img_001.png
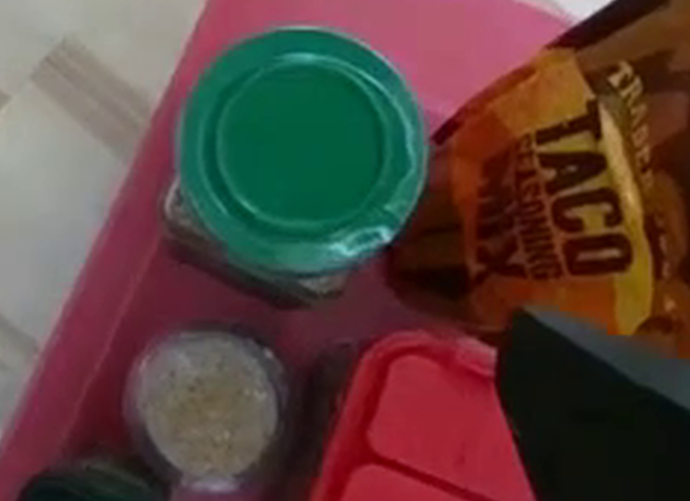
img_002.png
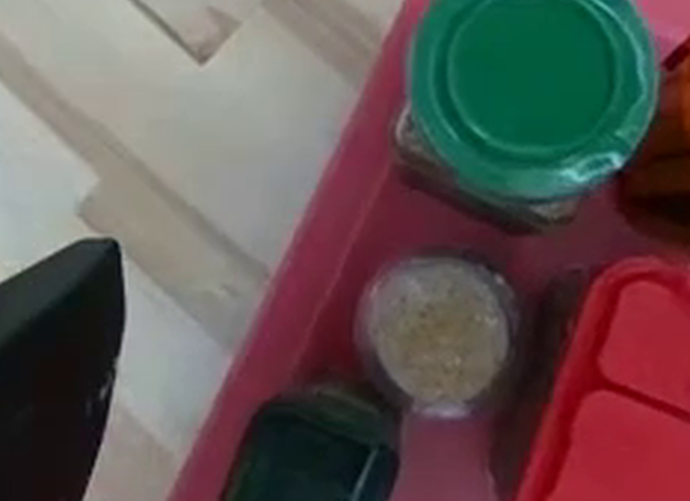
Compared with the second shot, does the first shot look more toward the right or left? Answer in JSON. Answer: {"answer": "right"}
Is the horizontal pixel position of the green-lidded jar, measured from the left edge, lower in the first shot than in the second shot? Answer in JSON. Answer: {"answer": "yes"}
